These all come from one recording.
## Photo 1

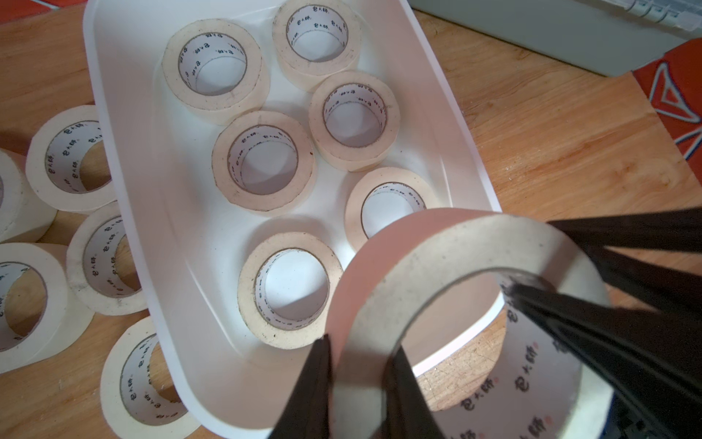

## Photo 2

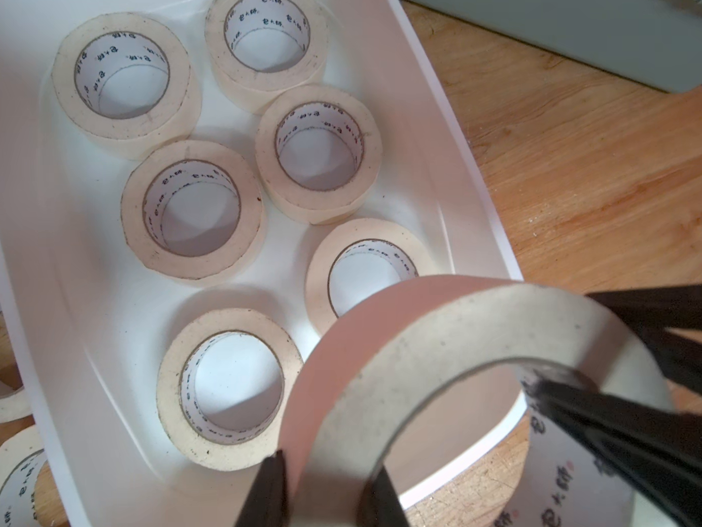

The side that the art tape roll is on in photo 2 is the left.
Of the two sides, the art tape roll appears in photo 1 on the left.
